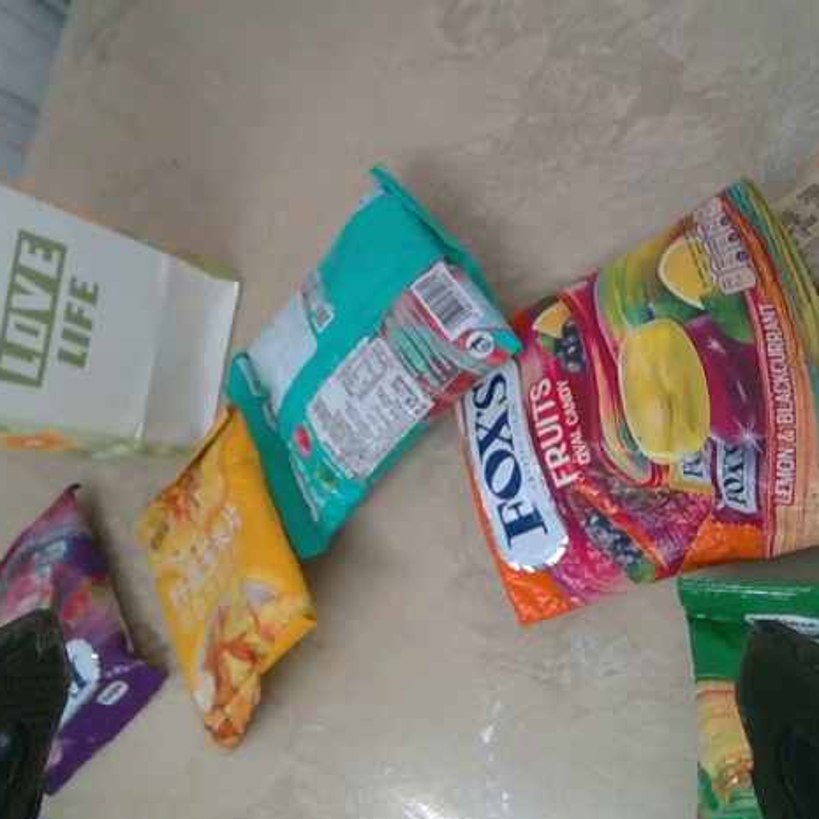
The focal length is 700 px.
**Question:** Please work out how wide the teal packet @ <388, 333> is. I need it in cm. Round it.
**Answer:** 15 centimeters

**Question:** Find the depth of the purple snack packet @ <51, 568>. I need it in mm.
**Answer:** 454 millimeters

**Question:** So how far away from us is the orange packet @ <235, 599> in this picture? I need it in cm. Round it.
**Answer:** 35 centimeters

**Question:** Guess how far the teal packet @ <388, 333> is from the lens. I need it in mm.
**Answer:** 321 millimeters

